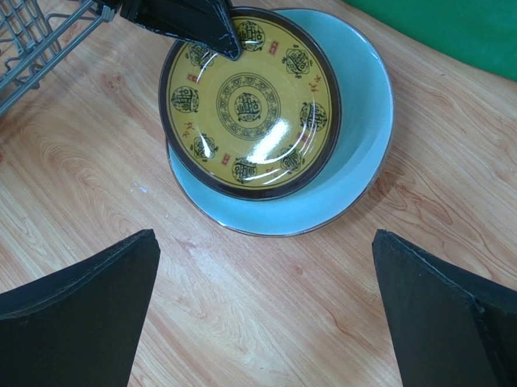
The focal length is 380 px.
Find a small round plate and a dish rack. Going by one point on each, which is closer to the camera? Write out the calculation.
Small round plate: pixel (248, 108), depth ≈ 29.2 cm
Dish rack: pixel (7, 48), depth ≈ 44.5 cm
Depths: 29.2 < 44.5
Answer: small round plate
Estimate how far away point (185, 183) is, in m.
0.33
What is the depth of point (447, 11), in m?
0.30
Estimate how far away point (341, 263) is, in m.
0.33
